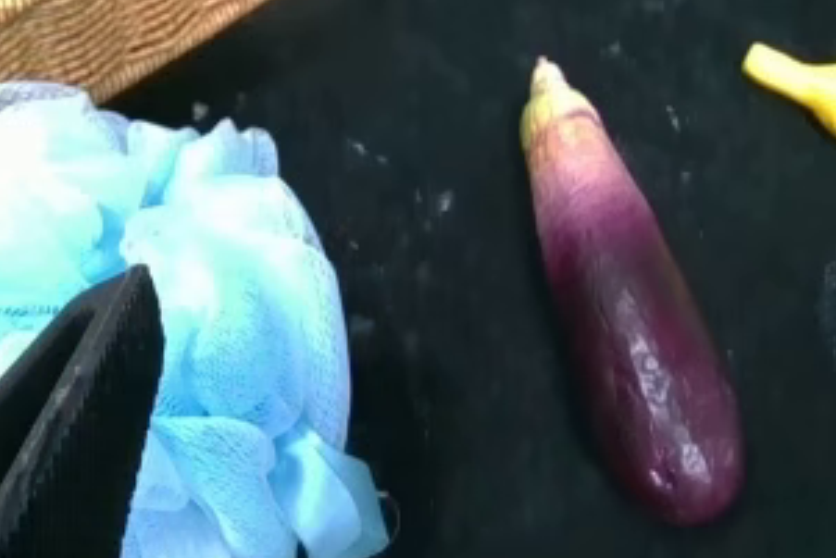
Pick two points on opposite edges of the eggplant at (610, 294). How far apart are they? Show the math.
Actual size ≈ 3.9 cm
Edge pixels: (559, 314), (679, 270)
Size in the image = √((679 − 559)² + (314 − 270)²) = 128 px
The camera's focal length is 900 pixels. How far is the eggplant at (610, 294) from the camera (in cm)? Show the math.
Depth = focal length × actual size ÷ size in the image = 900 × 3.9 ÷ 128 = 27.4 cm
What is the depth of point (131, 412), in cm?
11.2
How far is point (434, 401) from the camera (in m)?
0.285
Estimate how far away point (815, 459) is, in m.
0.297
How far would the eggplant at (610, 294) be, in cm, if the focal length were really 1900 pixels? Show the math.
Depth = focal length × actual size ÷ size in the image = 1900 × 3.9 ÷ 128 = 57.9 cm
